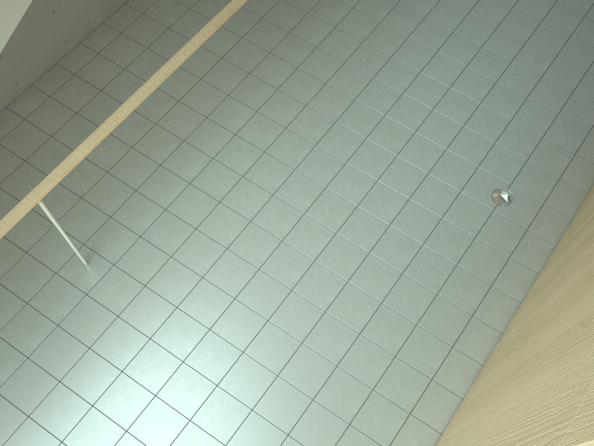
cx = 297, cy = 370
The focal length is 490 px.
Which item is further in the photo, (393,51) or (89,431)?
(393,51)

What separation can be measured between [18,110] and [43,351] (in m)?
2.37

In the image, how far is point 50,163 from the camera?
425 centimetres

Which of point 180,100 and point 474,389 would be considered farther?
point 180,100

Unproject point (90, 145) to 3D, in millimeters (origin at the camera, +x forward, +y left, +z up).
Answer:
(3274, 1374, 1494)

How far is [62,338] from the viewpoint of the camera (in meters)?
3.75

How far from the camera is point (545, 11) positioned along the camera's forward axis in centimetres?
496

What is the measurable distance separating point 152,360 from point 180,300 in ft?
1.75

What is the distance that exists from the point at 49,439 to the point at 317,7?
4.75m

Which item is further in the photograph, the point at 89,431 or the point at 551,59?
the point at 551,59

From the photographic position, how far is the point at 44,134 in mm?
4343

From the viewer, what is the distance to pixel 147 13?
15.8 feet

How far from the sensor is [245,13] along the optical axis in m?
4.86

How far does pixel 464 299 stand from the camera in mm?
3938

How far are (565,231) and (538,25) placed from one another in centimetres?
241

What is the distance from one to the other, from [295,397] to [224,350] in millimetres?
656

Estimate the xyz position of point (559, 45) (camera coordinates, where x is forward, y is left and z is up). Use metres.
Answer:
(4.82, -2.57, 3.18)

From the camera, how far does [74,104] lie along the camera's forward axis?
4.45 metres

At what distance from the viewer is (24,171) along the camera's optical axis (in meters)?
4.22

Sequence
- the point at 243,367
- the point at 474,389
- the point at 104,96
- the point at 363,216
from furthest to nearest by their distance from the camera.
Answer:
the point at 104,96, the point at 363,216, the point at 243,367, the point at 474,389

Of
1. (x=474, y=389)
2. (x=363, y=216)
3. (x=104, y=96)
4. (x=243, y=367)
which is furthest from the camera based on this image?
(x=104, y=96)

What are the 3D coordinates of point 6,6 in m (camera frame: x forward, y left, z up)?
(2.47, 1.46, 1.82)

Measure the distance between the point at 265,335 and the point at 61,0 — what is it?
11.5 feet
